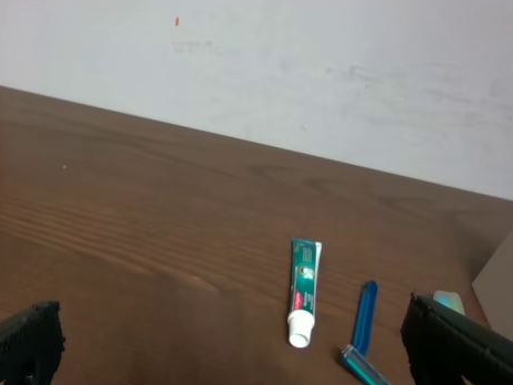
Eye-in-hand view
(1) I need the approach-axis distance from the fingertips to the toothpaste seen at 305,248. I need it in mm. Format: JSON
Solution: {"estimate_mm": 237}
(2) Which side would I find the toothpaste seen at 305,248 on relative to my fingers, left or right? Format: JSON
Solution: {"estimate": "right"}
